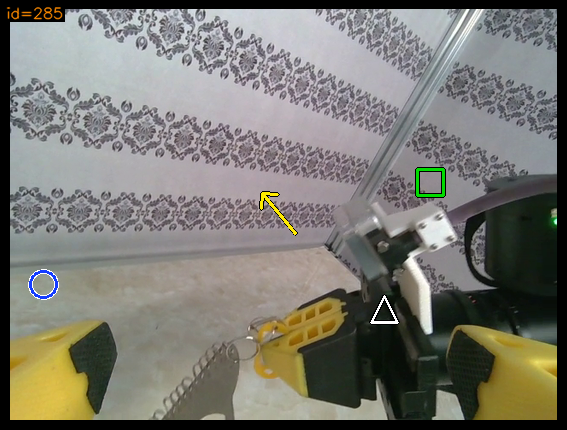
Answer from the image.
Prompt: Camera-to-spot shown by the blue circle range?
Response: 426 millimeters

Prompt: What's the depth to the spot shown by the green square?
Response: 767 millimeters

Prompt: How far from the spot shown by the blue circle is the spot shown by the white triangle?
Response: 429 millimeters

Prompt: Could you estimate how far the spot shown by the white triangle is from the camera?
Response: 205 millimeters

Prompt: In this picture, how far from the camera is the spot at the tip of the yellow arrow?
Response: 671 millimeters

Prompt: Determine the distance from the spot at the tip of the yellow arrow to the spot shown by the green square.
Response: 392 millimeters

